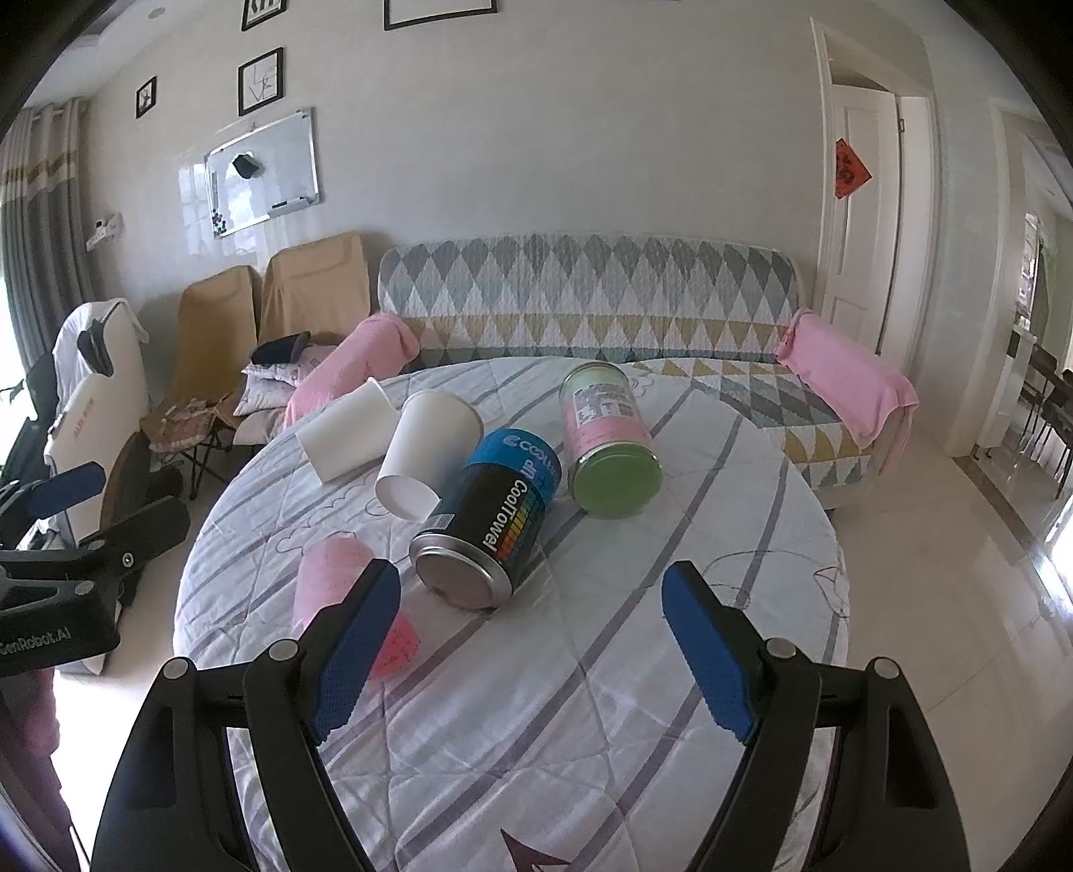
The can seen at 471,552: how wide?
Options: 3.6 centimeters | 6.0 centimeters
6.0 centimeters
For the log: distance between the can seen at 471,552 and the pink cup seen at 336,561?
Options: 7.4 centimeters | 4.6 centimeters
7.4 centimeters
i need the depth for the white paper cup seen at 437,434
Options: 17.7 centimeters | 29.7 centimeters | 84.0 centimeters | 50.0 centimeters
29.7 centimeters
